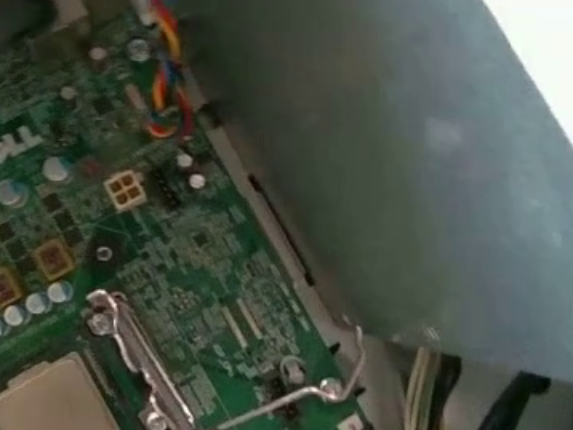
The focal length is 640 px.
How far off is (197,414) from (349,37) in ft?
0.454

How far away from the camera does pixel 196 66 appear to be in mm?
221

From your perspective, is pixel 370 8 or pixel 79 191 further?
pixel 79 191

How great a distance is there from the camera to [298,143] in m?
0.175

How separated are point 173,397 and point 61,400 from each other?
0.035 m

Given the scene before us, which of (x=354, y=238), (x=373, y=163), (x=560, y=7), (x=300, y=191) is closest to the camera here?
(x=560, y=7)

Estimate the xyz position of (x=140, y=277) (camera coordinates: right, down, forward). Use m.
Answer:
(-0.049, 0.021, 0.207)

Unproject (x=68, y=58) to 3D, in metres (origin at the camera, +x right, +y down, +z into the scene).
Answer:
(-0.074, -0.053, 0.206)

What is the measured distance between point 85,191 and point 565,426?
0.196 m

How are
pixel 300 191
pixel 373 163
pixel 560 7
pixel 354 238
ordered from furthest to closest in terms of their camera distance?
1. pixel 300 191
2. pixel 354 238
3. pixel 373 163
4. pixel 560 7

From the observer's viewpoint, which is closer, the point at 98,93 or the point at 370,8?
the point at 370,8

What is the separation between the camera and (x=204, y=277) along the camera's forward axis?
0.699ft

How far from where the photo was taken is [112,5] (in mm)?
203

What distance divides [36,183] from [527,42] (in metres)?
0.164

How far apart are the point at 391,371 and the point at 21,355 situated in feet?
0.422

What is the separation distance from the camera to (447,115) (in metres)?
0.105

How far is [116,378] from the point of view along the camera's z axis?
20.1 cm

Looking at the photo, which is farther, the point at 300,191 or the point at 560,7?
the point at 300,191

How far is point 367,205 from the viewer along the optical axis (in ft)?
0.505

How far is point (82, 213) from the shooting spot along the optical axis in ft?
0.671

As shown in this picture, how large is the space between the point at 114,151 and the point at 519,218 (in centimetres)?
14.4

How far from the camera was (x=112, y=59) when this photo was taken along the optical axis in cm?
21.2

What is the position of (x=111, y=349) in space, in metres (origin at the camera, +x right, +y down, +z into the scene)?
(-0.057, 0.044, 0.201)
